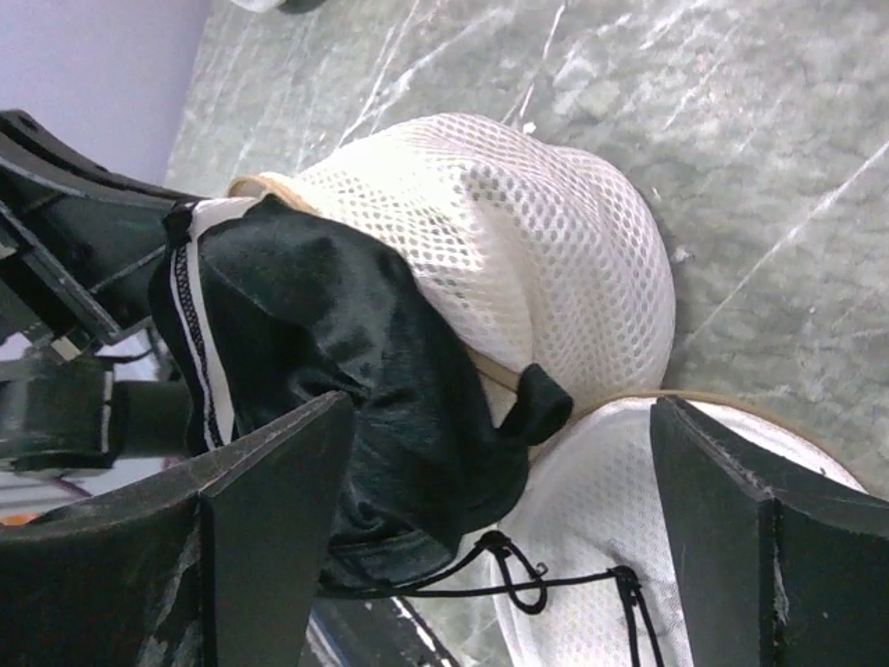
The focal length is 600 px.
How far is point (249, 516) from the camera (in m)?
0.09
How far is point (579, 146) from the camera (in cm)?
28.0
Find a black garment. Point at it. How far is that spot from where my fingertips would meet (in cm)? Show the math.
Where the fingertips would meet: at (502, 406), depth ~ 14.9 cm
Black garment: at (304, 292), depth ~ 16.9 cm
Ahead = object depth - fingertip depth = 16.9 - 14.9 = 2.0 cm
Right of the fingertips ~ -5.6 cm
Down from the fingertips ~ -2.9 cm
Distance = sqrt(ahead**2 + right**2 + down**2) = sqrt(2.0**2 + (-5.6)**2 + (-2.9)**2) = 6.6 cm
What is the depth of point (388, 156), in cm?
20.2
